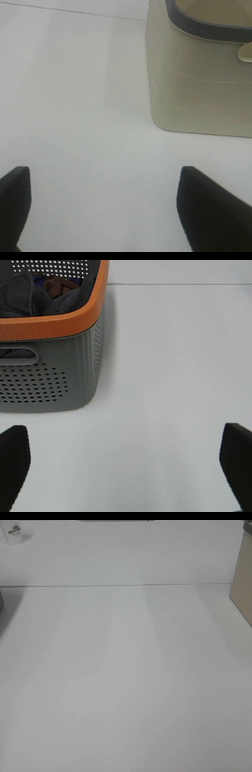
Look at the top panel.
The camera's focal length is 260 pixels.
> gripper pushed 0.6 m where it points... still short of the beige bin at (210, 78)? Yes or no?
no
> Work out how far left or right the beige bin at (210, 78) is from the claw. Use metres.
0.144 to the right
